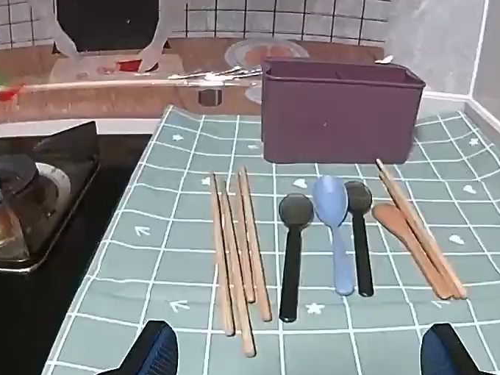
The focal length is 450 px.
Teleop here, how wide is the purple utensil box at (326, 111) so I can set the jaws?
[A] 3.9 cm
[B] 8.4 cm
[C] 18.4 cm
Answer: C
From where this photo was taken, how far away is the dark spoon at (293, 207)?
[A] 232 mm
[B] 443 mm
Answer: B
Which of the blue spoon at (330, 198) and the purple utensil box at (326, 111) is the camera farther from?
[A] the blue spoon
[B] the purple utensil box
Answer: B
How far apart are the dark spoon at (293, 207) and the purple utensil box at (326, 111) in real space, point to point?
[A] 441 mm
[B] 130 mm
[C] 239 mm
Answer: B
